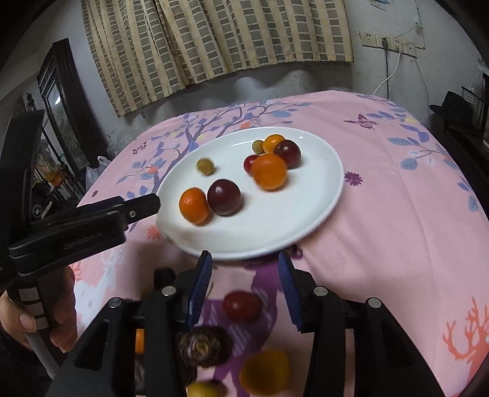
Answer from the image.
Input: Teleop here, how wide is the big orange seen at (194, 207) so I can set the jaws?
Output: 0.034 metres
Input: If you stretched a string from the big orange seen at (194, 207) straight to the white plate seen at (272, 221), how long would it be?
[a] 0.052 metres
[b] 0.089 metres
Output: b
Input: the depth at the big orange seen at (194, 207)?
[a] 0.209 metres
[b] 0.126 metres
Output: a
